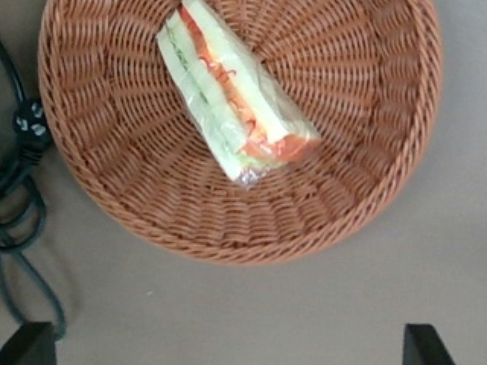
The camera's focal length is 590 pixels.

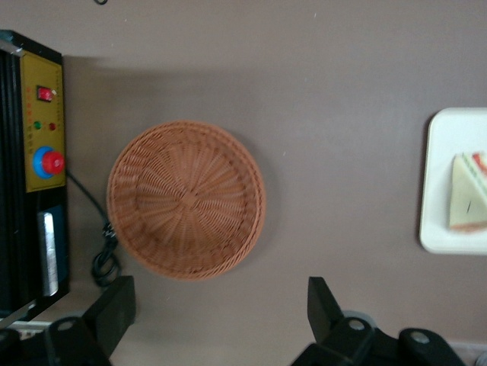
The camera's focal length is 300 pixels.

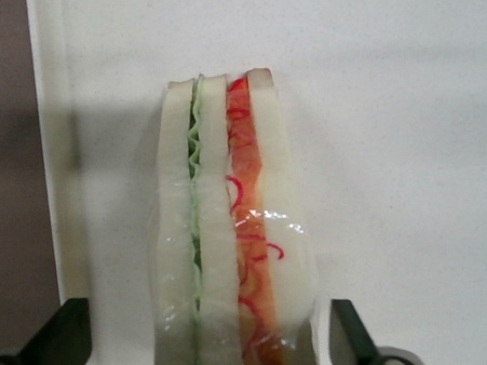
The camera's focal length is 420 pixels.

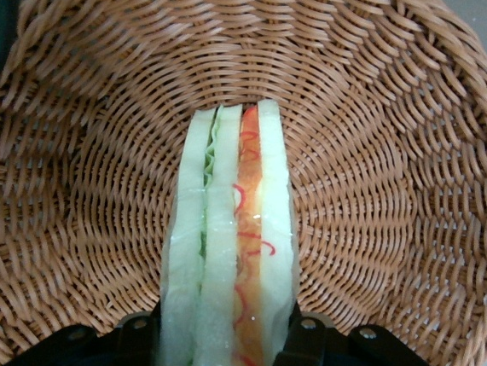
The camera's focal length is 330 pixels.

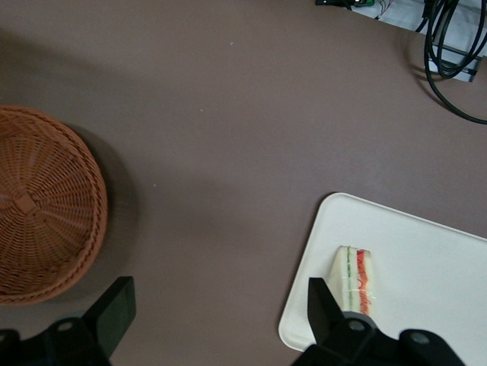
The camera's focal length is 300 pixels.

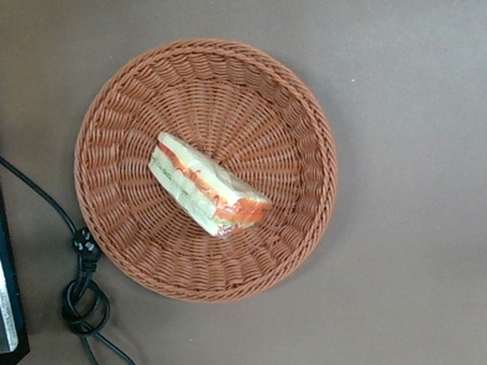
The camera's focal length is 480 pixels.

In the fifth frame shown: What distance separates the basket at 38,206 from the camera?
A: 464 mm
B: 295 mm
A
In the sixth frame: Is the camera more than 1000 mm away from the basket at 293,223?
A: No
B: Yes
A
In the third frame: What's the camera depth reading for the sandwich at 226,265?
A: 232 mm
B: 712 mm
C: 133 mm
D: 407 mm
C
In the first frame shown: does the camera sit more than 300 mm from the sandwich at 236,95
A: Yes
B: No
A
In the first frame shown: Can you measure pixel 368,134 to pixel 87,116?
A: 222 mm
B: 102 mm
A
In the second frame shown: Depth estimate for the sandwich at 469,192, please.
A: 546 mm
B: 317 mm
A
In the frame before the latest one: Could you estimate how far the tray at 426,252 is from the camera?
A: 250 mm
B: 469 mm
B
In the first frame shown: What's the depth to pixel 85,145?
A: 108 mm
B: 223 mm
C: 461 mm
C
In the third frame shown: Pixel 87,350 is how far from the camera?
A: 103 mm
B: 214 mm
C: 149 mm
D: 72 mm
C
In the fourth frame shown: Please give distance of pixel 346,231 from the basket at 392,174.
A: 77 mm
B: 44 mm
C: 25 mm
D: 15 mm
B
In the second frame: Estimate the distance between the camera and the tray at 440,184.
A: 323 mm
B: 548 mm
B
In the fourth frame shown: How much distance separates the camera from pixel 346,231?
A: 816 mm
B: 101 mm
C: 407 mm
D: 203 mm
D
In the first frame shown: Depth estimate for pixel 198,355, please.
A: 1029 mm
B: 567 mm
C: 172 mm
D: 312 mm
B
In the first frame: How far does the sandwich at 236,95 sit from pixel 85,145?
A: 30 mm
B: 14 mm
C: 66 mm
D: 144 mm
D
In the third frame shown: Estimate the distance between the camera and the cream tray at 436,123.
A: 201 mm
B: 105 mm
A
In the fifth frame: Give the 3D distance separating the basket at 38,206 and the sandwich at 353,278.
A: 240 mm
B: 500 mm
B
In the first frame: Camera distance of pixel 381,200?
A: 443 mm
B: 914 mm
A
